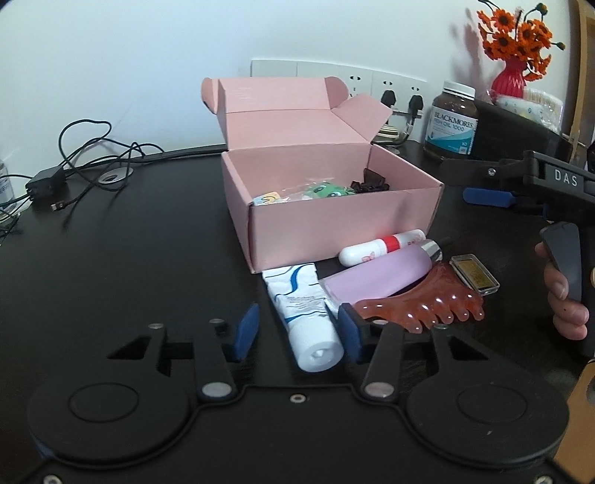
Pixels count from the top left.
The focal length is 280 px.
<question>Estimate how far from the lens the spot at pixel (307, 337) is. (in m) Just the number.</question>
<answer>0.135</answer>
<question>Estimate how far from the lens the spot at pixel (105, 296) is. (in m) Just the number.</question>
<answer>0.166</answer>
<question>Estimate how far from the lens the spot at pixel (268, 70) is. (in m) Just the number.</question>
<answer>0.438</answer>
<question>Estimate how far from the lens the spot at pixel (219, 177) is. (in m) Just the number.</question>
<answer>0.351</answer>
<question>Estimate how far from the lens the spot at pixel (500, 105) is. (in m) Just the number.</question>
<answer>0.455</answer>
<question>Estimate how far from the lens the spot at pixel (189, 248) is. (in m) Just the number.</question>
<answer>0.221</answer>
